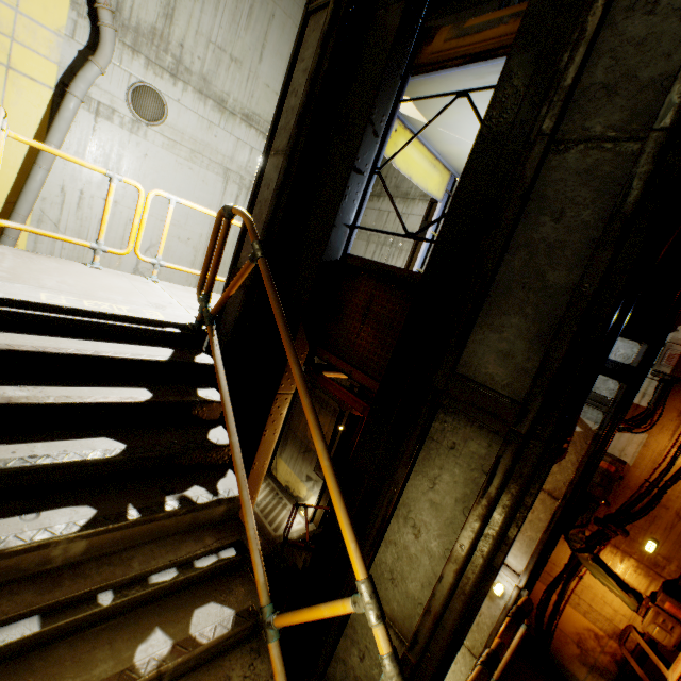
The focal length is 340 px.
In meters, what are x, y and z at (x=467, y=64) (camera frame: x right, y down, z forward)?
(1.18, -2.55, 3.15)

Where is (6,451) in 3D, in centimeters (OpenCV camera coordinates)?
(-214, 71, 219)

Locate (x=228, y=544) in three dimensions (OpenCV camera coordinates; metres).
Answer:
(-0.89, 1.61, 2.70)

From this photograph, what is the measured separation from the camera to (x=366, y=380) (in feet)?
11.6

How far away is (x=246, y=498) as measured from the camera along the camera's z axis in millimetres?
2709

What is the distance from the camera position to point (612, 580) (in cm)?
621

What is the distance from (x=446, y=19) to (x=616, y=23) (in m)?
12.2

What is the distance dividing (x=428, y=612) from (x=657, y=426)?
679 cm

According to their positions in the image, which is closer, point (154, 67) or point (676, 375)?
point (676, 375)

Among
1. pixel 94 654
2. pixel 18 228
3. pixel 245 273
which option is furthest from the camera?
pixel 18 228

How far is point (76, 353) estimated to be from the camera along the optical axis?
2.74m

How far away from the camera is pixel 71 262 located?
15.4ft

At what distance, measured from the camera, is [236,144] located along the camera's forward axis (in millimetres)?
9172

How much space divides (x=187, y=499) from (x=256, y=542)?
63cm

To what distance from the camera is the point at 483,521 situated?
1.82 metres

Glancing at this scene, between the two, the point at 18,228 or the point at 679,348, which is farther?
the point at 679,348

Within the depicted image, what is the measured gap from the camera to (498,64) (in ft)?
10.1

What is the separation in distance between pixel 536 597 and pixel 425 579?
24.4 feet

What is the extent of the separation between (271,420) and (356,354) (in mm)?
1310

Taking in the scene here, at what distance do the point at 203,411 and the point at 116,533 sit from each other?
1.19 metres

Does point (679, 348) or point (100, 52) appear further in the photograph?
point (100, 52)

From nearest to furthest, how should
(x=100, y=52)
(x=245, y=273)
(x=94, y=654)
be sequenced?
(x=94, y=654) < (x=245, y=273) < (x=100, y=52)

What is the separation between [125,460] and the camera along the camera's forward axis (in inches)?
100.0
